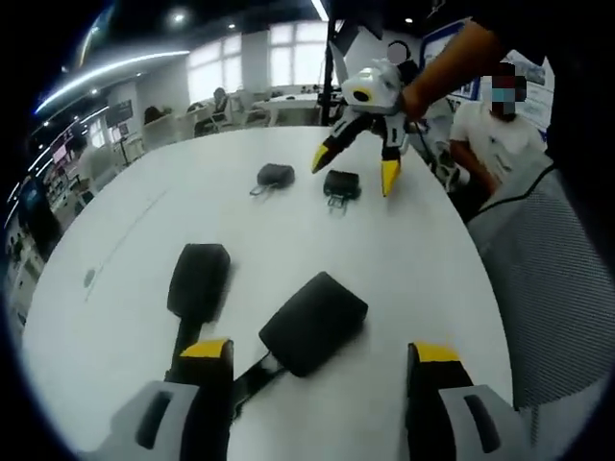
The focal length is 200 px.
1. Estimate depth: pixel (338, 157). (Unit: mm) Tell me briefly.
Pixel (338, 157) is at a depth of 415 mm.
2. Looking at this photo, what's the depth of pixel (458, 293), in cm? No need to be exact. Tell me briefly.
The camera is separated from pixel (458, 293) by 18 cm.
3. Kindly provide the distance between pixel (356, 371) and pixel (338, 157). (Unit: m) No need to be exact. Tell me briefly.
The straight-line distance between pixel (356, 371) and pixel (338, 157) is 0.40 m.
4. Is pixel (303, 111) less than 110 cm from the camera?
No
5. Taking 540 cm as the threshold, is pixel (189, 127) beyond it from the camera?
No
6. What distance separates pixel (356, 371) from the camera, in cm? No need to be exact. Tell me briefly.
The estimated depth of pixel (356, 371) from the camera is 14 cm.
